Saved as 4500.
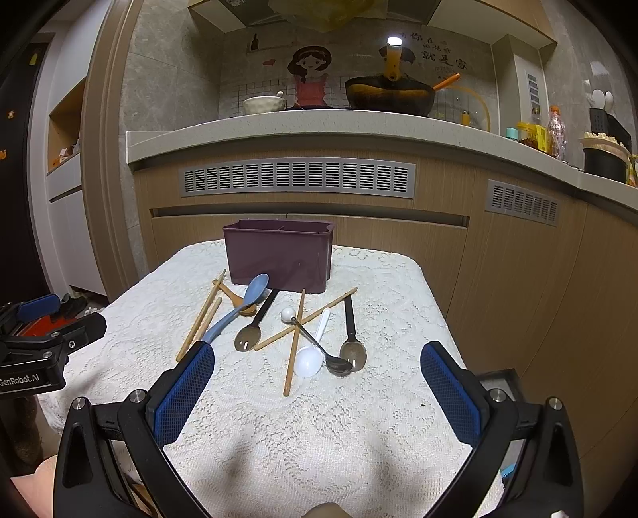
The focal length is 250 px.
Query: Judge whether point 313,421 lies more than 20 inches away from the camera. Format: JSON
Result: {"value": false}
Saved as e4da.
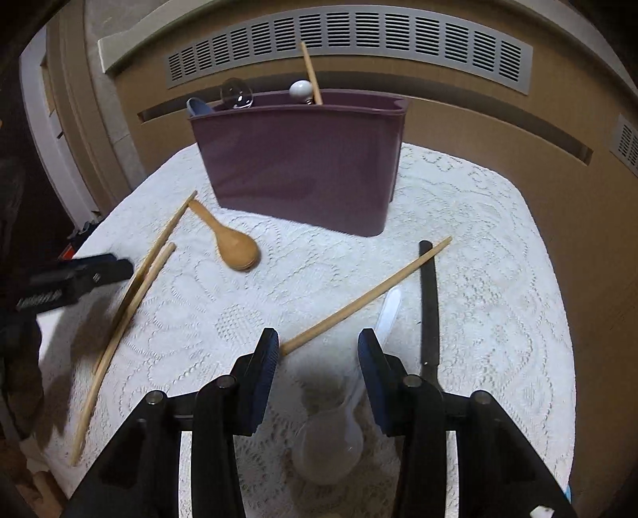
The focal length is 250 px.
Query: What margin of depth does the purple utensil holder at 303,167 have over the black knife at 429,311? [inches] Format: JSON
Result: {"value_in": 0.9}
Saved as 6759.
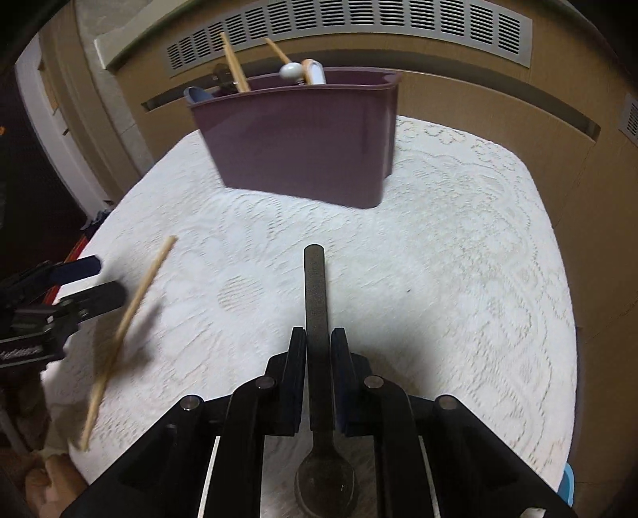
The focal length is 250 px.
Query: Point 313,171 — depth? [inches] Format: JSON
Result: {"value_in": 7.1}
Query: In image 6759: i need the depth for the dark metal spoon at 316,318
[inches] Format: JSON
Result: {"value_in": 5.1}
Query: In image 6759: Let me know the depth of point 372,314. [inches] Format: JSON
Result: {"value_in": 5.6}
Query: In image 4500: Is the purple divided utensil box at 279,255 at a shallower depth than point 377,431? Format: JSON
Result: {"value": false}
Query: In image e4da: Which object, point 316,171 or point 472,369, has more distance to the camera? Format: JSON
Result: {"value": "point 316,171"}
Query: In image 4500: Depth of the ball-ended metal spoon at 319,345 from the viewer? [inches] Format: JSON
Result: {"value_in": 11.2}
